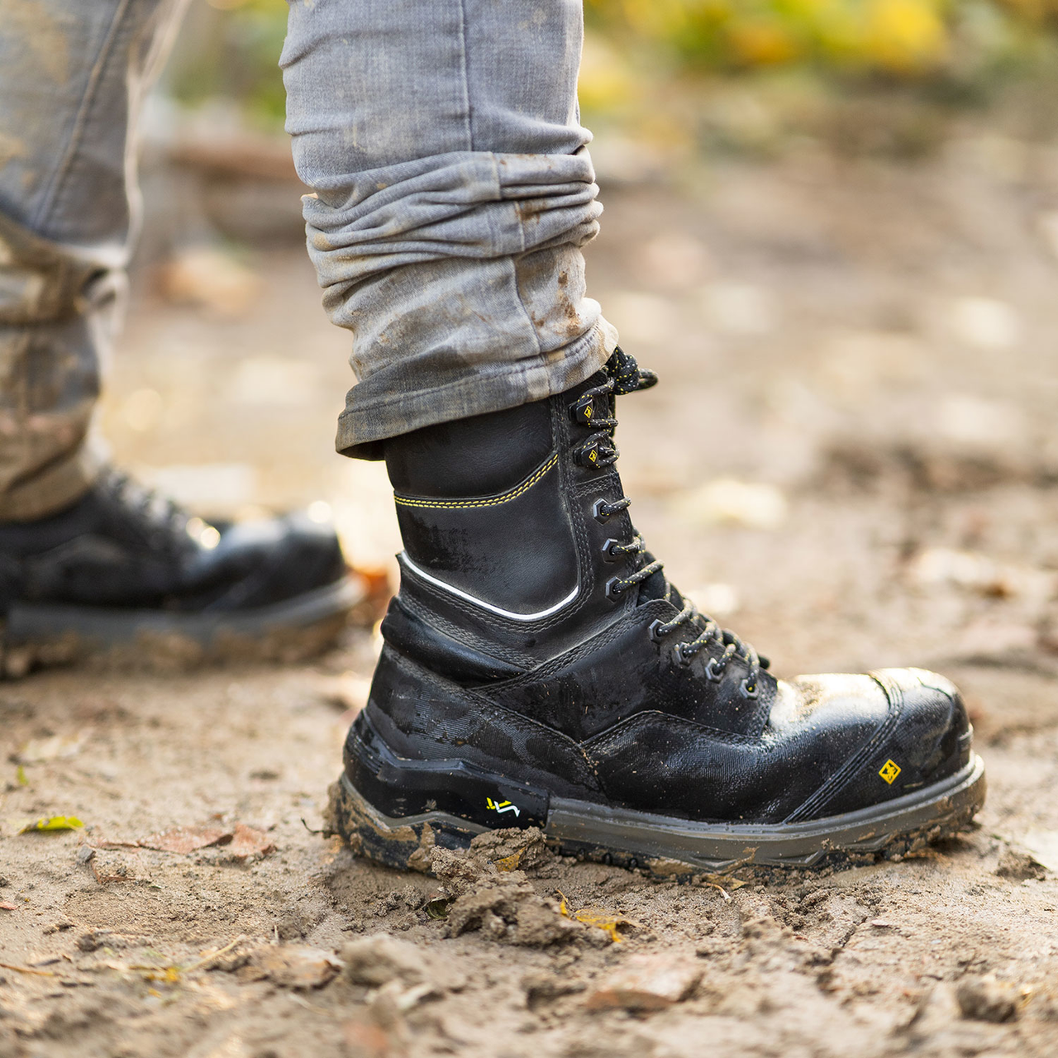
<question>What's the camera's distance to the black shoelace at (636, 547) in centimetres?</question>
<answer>76.0</answer>
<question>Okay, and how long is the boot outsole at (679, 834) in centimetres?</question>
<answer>31.4</answer>
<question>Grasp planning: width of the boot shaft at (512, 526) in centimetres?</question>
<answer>12.1</answer>
